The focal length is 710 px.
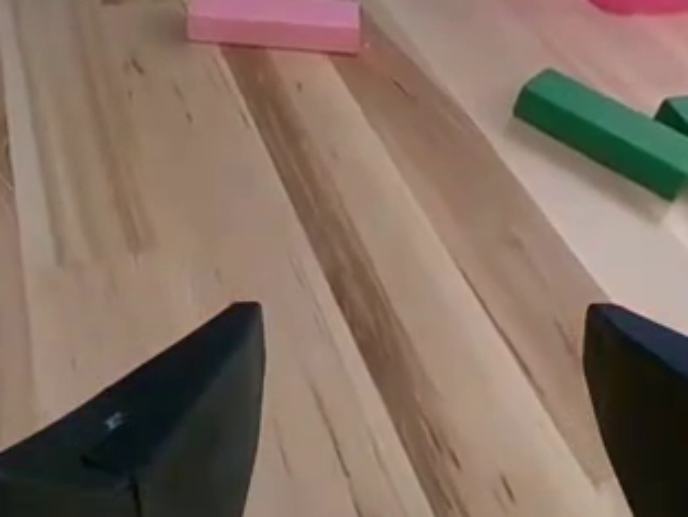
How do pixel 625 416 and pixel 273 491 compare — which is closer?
pixel 625 416

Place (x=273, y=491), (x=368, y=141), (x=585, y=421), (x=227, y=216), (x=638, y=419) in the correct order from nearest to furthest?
(x=638, y=419) → (x=273, y=491) → (x=585, y=421) → (x=227, y=216) → (x=368, y=141)

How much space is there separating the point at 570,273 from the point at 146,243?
0.465 ft

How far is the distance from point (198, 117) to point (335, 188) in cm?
6.3

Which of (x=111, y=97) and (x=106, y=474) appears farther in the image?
(x=111, y=97)

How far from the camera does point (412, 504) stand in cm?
18.6

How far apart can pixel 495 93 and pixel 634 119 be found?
0.060 meters

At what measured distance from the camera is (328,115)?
0.942 feet

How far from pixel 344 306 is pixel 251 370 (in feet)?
0.424

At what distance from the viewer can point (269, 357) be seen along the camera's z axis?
210mm

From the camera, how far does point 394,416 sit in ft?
0.662

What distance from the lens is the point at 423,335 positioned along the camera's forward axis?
22.1cm

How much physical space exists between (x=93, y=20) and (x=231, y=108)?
0.285 feet

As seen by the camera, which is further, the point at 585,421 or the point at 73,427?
the point at 585,421

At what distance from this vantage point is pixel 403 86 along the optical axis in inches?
12.01

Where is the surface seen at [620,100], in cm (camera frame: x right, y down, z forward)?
(12.6, -7.2, 31.6)

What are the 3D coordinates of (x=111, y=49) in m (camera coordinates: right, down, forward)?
(-0.098, -0.089, 0.302)

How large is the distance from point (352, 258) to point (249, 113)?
3.28 inches

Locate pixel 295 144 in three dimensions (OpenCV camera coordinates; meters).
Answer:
(-0.018, -0.044, 0.274)

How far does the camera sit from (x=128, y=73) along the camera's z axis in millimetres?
293

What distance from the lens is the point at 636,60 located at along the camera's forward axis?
34.1cm

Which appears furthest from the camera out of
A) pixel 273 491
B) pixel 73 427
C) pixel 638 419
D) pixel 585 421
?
pixel 585 421

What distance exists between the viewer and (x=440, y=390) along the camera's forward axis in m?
0.209
